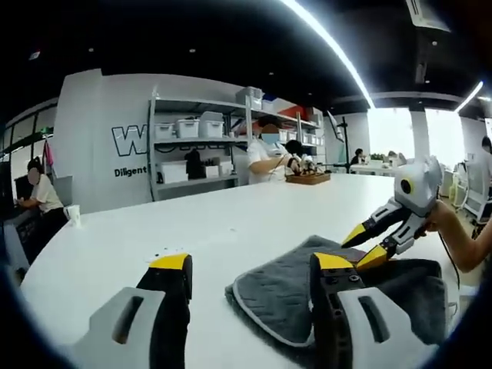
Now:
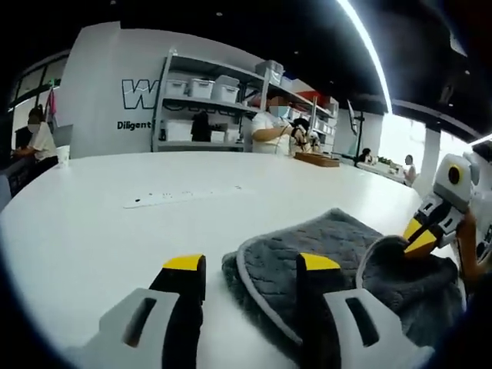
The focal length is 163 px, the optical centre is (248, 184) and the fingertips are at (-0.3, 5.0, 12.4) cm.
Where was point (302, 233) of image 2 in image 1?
[281, 263]
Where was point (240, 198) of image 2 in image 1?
[235, 240]
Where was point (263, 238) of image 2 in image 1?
[250, 273]
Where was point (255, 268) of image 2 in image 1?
[247, 295]
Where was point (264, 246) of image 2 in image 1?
[251, 278]
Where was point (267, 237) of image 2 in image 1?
[252, 271]
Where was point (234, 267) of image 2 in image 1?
[232, 295]
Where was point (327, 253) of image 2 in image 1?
[299, 276]
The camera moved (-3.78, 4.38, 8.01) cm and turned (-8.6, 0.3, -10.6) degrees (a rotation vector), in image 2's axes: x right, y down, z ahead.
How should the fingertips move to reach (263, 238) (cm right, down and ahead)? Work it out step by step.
In image 1: (250, 273)
Lens distortion: too large to triangulate
Depth by eye ≈ 17.3 cm
Right of the camera ≈ 1.6 cm
Down from the camera ≈ 6.0 cm
From the fingertips = (right, down, depth) - fingertips = (1.6, 6.0, 17.3) - (-0.3, 5.0, 12.4) = (1.9, 1.0, 4.9) cm
Between the fingers? no
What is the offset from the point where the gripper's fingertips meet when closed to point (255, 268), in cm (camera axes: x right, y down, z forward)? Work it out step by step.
In image 1: (247, 295)
Lens distortion: too large to triangulate
Depth by eye ≈ 13.4 cm
Right of the camera ≈ 0.6 cm
Down from the camera ≈ 7.6 cm
From the fingertips = (right, down, depth) - fingertips = (0.6, 7.6, 13.4) - (-0.3, 5.0, 12.4) = (0.9, 2.6, 1.0) cm
Between the fingers? no
